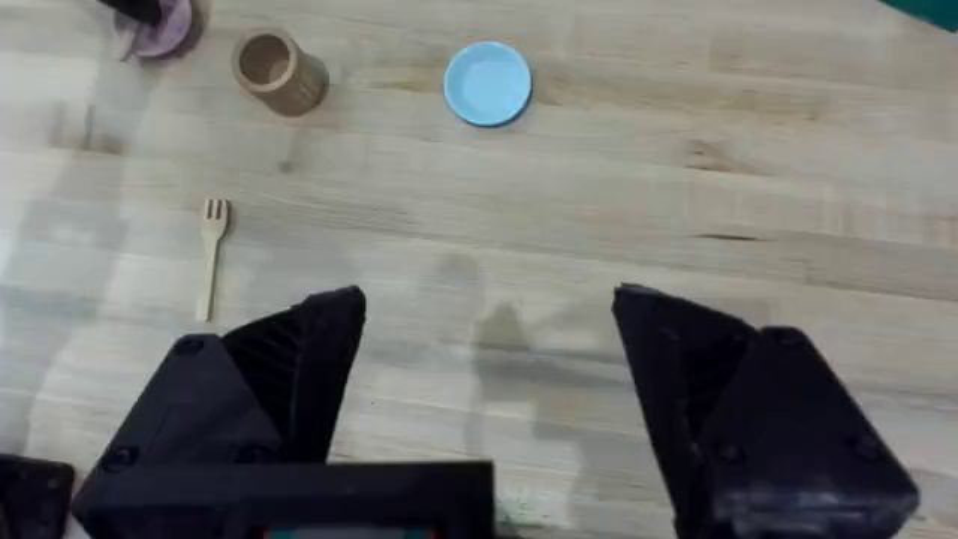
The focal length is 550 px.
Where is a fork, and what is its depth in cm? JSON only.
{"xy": [210, 258], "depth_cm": 50.6}
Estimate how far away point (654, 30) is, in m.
0.503
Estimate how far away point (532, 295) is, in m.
0.485
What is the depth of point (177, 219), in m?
0.513
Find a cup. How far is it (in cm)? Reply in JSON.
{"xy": [277, 68], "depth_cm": 49.6}
